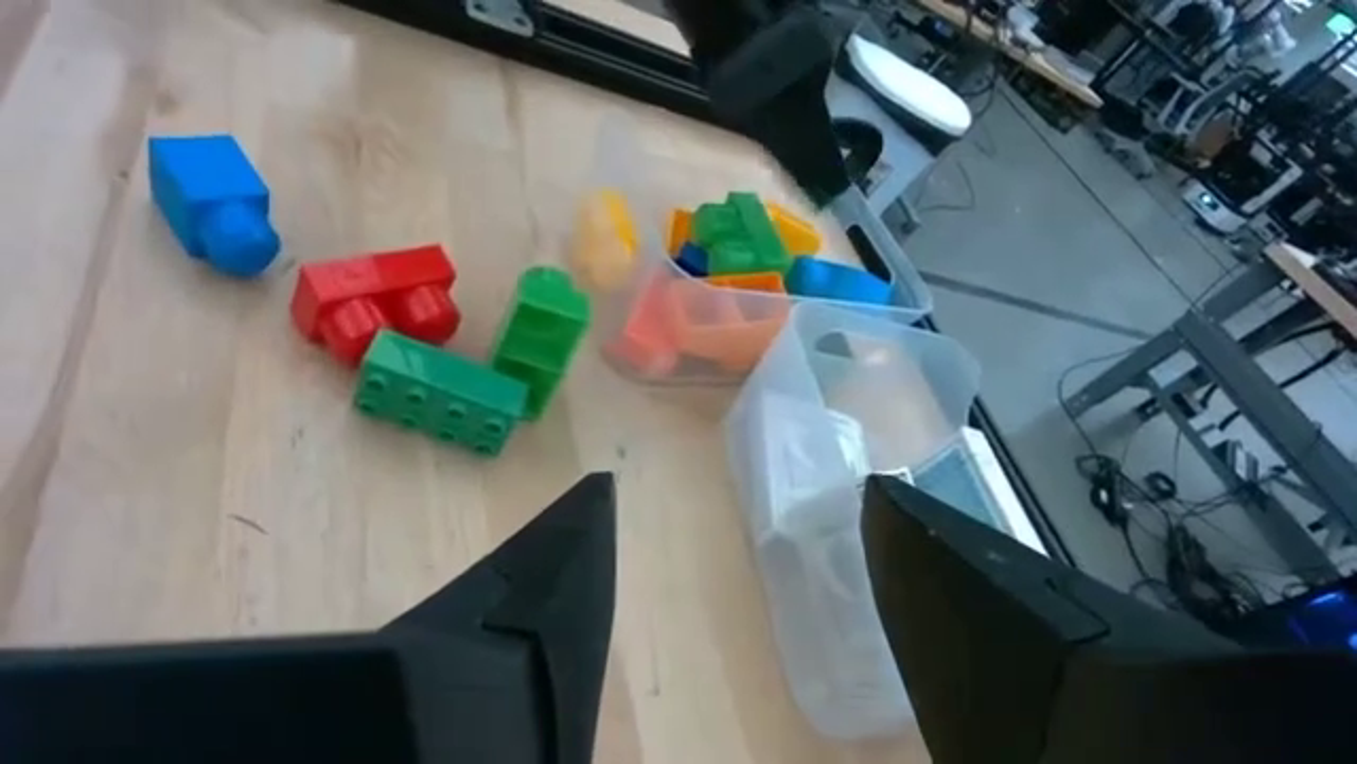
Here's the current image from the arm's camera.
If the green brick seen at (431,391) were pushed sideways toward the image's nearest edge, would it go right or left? left
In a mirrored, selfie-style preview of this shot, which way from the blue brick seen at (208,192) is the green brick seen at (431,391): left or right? left
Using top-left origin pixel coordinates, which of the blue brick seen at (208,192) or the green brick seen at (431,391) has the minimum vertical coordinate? the blue brick
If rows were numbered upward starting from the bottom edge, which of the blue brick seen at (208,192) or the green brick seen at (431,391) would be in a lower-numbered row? the green brick
